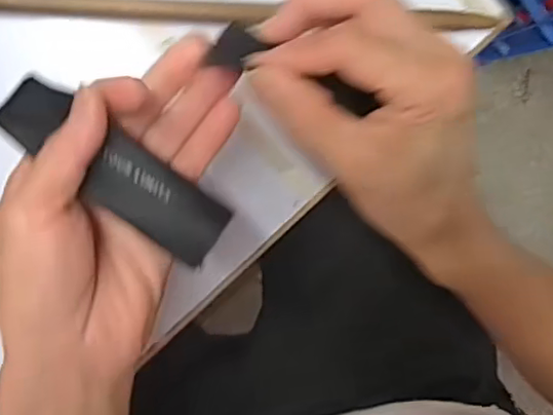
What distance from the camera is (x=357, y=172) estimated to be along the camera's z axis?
243 mm

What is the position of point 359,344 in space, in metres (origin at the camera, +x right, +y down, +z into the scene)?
(0.054, 0.089, 0.410)

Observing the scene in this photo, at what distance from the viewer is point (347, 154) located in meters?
0.242

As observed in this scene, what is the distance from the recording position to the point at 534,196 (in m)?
1.154

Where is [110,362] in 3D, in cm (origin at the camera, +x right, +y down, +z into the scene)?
(-6.7, 6.2, 25.5)

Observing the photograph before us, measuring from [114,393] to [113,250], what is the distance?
60 millimetres

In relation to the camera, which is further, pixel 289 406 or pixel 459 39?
pixel 289 406

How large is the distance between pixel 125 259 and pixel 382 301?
198 mm

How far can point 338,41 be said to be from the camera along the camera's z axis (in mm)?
239

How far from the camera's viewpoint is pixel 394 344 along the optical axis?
406mm

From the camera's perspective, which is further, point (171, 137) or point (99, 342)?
point (171, 137)

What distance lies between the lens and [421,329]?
40.2cm

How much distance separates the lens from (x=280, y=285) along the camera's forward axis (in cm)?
41.9

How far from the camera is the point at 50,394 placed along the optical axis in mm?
250

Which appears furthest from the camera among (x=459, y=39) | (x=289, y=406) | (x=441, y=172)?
(x=289, y=406)

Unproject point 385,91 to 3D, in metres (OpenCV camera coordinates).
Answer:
(0.041, -0.044, 0.236)

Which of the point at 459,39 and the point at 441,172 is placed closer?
the point at 441,172

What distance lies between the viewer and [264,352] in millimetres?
425

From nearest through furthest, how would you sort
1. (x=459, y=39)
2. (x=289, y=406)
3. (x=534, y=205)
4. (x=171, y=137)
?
(x=171, y=137) < (x=459, y=39) < (x=289, y=406) < (x=534, y=205)

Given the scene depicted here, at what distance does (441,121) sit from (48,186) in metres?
0.151

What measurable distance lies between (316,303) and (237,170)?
0.375 feet

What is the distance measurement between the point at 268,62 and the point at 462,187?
0.302 feet

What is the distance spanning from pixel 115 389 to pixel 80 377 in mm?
19
